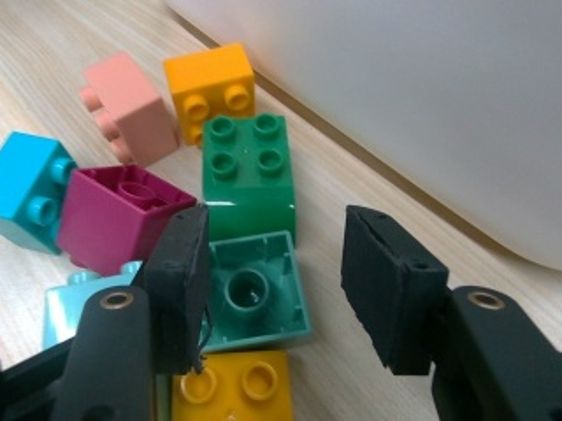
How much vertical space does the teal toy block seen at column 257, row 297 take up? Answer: It stands 0.8 in high.
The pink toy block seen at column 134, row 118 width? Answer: About 1.0 in across.
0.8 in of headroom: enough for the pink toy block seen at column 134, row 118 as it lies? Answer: No.
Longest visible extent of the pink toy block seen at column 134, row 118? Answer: It's 1.6 in long.
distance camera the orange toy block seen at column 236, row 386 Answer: 3.9 in from the camera.
